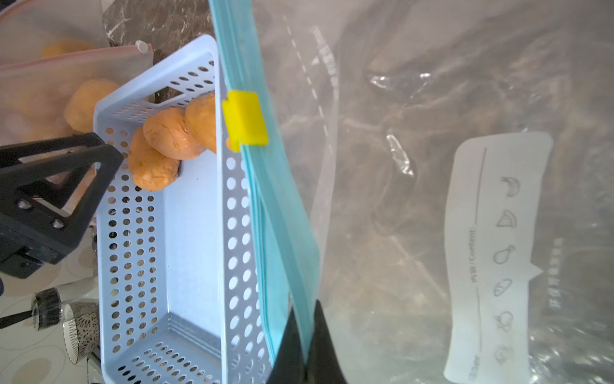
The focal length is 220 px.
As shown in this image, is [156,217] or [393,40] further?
[156,217]

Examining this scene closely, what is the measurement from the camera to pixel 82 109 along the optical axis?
0.979 ft

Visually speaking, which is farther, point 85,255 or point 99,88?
point 85,255

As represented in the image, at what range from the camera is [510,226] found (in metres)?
0.14

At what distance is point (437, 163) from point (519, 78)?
6.4 centimetres

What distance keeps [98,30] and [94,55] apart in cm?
5.2

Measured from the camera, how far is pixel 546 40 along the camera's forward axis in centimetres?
12.7

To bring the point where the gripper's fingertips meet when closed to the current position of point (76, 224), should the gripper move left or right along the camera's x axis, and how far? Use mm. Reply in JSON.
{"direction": "left", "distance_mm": 177}

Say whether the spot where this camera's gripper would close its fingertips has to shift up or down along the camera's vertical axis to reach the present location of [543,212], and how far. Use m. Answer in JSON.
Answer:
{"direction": "up", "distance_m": 0.039}

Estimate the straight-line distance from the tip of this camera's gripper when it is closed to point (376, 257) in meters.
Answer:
0.10

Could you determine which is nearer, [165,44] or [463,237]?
[463,237]

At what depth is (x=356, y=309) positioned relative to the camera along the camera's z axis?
0.626 ft

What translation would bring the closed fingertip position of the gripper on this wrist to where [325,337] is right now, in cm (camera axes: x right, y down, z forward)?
(0.6, -0.4, -2.2)

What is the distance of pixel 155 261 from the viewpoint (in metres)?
0.34

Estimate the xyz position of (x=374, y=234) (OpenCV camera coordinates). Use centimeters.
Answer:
(5.8, 3.4, 18.1)

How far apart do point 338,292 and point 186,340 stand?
0.27m

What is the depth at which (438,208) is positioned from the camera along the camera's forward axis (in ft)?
0.52

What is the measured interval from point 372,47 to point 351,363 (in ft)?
0.84

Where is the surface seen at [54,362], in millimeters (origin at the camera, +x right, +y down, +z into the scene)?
(-618, 393, 528)

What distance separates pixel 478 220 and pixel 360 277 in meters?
0.10

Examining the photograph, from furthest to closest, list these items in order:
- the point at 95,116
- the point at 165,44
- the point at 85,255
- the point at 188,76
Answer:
the point at 85,255 > the point at 165,44 > the point at 95,116 > the point at 188,76

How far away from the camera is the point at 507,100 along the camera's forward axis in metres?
0.14

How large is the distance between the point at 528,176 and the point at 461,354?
0.12 m

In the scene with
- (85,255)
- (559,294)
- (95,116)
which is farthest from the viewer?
(85,255)

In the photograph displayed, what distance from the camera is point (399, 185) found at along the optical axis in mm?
170

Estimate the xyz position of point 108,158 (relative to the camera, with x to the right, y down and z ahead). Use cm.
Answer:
(-16.6, -2.5, 18.1)

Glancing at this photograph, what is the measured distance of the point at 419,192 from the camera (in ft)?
0.54
